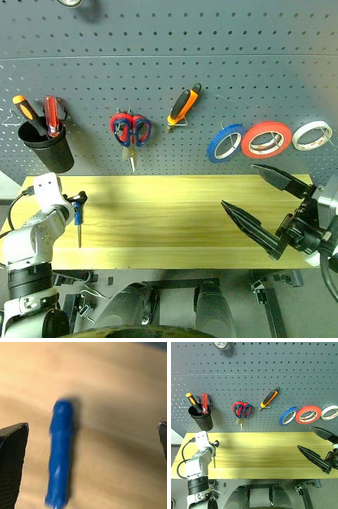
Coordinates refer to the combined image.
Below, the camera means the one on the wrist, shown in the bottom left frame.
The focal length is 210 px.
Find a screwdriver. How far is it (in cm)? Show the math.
Location: (60, 453)
Edge pixels: (48, 467), (69, 469)
Apparent span = sqrt((69 - 48)^2 + (469 - 467)^2) = 21 px
True span: about 1.8 cm
Depth = focal length * true span / apparent span = 210 * 1.8 / 21 = 18.0 cm
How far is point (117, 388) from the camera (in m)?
0.215
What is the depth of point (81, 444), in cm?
19.5
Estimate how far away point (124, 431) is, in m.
0.199
